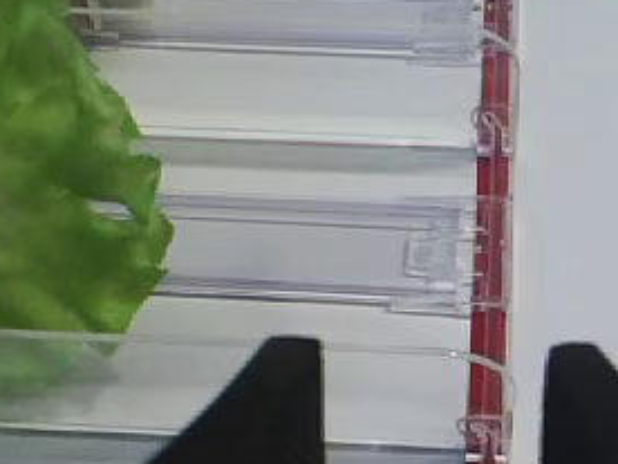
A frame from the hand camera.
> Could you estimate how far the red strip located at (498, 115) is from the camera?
Roughly 36.3 cm
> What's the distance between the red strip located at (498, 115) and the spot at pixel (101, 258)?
Roughly 14.5 cm
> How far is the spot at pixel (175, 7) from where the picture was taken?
Roughly 40.6 cm
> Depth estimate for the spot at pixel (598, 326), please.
Roughly 31.5 cm
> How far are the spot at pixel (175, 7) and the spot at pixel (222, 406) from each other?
Roughly 32.2 cm
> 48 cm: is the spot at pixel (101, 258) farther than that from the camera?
No
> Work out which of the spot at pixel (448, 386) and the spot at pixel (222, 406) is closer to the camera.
The spot at pixel (222, 406)
